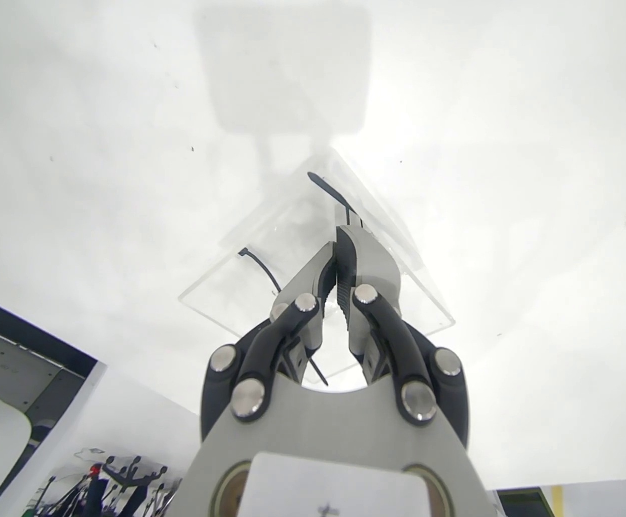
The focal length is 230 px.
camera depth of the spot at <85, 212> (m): 0.14
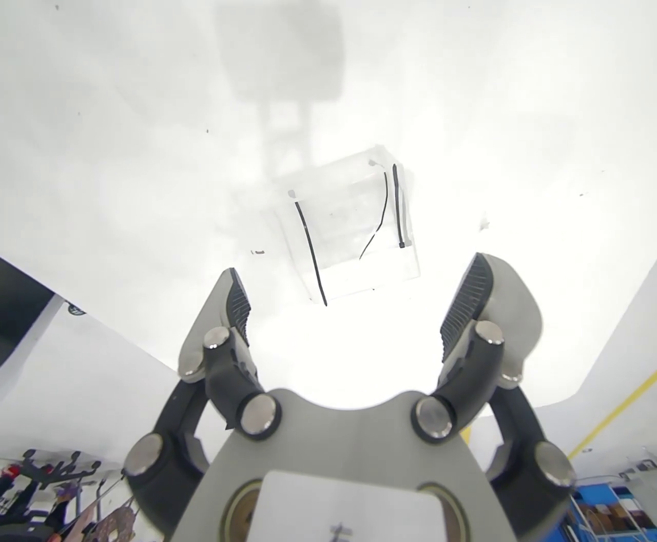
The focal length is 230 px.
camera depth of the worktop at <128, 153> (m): 0.16
